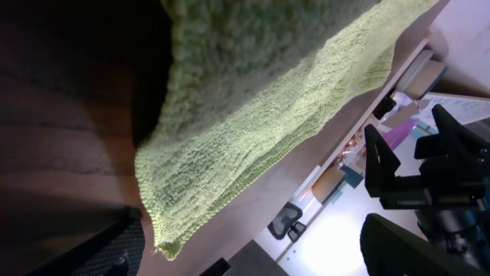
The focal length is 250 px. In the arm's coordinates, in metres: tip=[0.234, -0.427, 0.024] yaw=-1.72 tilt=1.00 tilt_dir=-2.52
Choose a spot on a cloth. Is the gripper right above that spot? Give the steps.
Cloth: pixel (227, 140)
Spot straight below the gripper: (202, 184)
Offset right in the picture ≈ 0.021 m
Offset up in the picture ≈ 0.003 m
Picture right, in the arm's axes = (cos(yaw), sin(yaw)) = (cos(-1.72), sin(-1.72)) = (-0.149, -0.989)
Picture up, in the arm's axes = (-sin(yaw), cos(yaw)) = (0.989, -0.149)
Move = offset right · picture right + offset up · picture up = 0.021 · (-0.149, -0.989) + 0.003 · (0.989, -0.149) = (0.000, -0.021) m
Goal = tip + move = (0.234, -0.427) + (0.000, -0.021) = (0.234, -0.448) m
Distance to move = √(0.000² + (-0.021)²) = 0.021 m
Lined up (within 0.02 m)? 0.021 ≥ 0.02, so no
